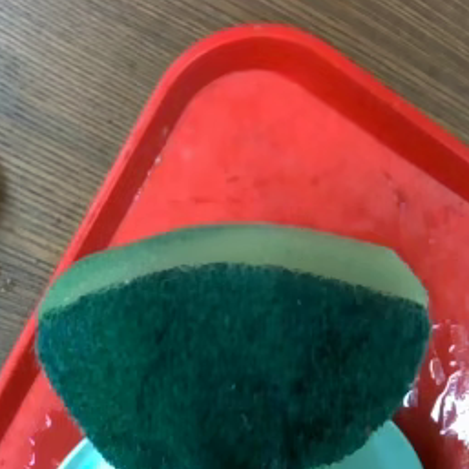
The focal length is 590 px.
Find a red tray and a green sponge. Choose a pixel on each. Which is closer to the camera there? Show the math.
Red tray: pixel (276, 141), depth ≈ 24.7 cm
Green sponge: pixel (236, 334), depth ≈ 7.9 cm
Compare the depths: 7.9 < 24.7
Closer: green sponge
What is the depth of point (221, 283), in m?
0.078
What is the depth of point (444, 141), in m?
0.247
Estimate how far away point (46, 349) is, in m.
0.085
